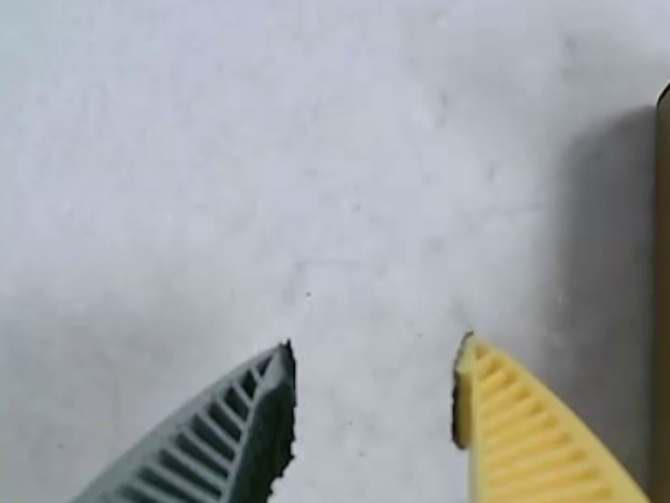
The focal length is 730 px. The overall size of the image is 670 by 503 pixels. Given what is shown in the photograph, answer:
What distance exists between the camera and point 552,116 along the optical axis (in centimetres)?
25.8

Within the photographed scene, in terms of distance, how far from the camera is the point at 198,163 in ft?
0.774

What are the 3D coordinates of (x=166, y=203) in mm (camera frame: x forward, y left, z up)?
(229, 53, 15)

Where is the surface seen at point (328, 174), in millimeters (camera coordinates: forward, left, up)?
(238, 2, 25)

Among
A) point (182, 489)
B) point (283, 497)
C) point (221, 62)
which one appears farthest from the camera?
point (221, 62)

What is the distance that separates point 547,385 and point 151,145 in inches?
5.68

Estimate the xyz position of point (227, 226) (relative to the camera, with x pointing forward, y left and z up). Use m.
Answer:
(0.227, 0.033, 0.008)

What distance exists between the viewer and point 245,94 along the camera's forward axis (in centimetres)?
24.9

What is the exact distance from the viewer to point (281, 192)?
234 mm

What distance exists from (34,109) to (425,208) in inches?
5.15

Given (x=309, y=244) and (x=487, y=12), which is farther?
(x=487, y=12)

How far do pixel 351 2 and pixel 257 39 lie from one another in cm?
4.0

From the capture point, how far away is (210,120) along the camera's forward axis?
0.798ft

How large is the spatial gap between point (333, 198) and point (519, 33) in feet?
0.338

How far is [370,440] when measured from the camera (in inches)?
7.97

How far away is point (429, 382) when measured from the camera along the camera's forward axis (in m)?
0.211

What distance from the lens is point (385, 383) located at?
8.26 inches

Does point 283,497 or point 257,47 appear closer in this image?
point 283,497

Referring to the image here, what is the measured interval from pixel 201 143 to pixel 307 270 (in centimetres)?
5.6

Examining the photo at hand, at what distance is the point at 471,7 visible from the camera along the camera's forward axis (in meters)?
0.277

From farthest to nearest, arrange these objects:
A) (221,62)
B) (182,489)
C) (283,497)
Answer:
(221,62) → (283,497) → (182,489)
